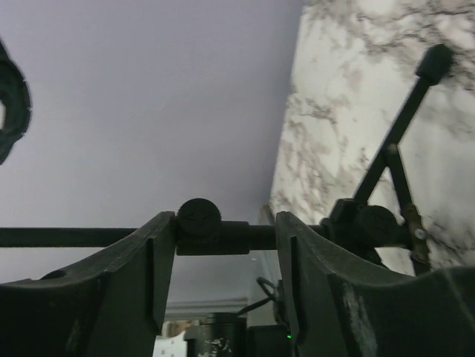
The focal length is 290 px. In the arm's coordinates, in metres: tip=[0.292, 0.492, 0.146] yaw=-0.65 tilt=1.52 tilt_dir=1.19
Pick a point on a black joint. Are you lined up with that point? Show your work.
Black joint: at (434, 66)
Spot straight below the gripper: (342, 223)
Offset right in the picture: about 0.040 m
Offset up in the picture: about 0.084 m
Picture right, in the arm's axes = (cos(yaw), sin(yaw)) = (cos(-0.65), sin(-0.65)) = (0.796, -0.605)
Picture up, in the arm's axes = (-sin(yaw), cos(yaw)) = (0.605, 0.796)
Move = offset right * picture right + offset up * picture up = 0.040 * (0.796, -0.605) + 0.084 * (0.605, 0.796) = (0.083, 0.043) m
Goal = tip + move = (0.292, 0.492) + (0.083, 0.043) = (0.375, 0.535) m
Length of the move = sqrt(0.083^2 + 0.043^2) = 0.093 m
Lined up (within 0.02 m)? 0.093 >= 0.02, so no
